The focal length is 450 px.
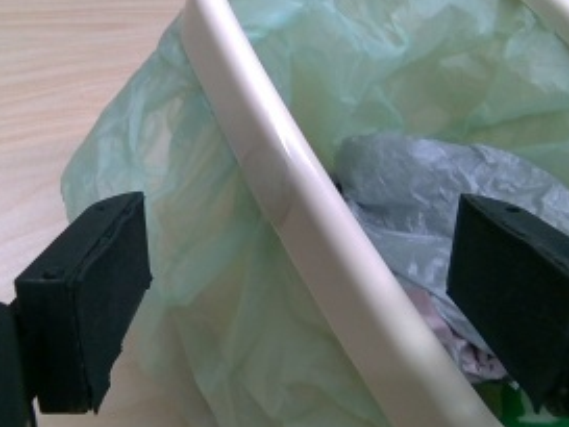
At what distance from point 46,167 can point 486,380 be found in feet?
0.740

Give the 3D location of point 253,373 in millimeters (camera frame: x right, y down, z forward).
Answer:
(-9, 44, 124)

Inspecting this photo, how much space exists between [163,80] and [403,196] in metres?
0.095

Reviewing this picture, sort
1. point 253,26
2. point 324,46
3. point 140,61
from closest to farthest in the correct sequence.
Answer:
point 253,26 < point 324,46 < point 140,61

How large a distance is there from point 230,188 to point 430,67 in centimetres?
12.6

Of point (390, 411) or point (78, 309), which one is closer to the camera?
point (78, 309)

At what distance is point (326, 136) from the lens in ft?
0.591

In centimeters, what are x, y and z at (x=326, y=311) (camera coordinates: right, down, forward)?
(0.9, 2.1, 9.6)

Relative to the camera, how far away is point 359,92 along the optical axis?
0.571 feet

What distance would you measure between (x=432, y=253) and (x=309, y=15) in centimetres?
8.3

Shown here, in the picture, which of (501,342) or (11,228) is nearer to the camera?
(501,342)

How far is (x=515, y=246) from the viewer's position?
0.269 ft

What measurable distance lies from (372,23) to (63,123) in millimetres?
184

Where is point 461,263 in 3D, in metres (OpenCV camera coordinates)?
(0.037, 0.011, 0.098)

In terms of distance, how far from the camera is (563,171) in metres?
0.188

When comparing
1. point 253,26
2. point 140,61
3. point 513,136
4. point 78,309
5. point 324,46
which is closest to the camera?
point 78,309

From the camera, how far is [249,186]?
11.4 cm

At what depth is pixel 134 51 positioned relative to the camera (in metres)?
0.301

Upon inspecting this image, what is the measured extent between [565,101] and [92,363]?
19.7cm

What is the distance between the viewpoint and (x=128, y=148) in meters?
0.133

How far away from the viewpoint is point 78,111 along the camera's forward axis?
0.860ft

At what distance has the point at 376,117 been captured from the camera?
19.6cm

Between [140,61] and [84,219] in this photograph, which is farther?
[140,61]
